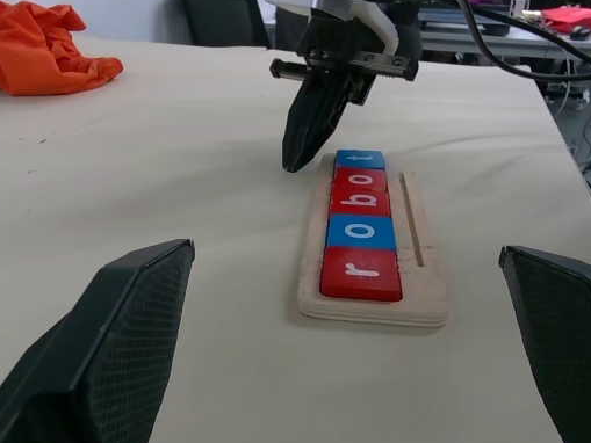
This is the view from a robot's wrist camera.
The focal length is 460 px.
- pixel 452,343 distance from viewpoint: 7 in
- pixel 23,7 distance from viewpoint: 17 in
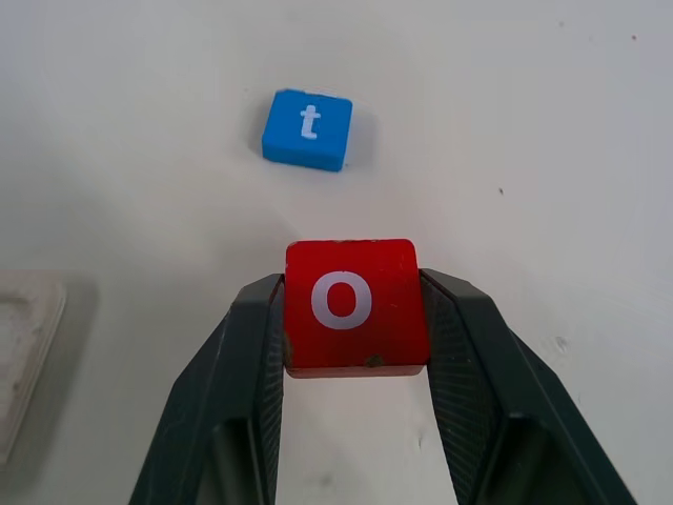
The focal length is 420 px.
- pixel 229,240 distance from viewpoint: 6 in
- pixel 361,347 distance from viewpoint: 4 in
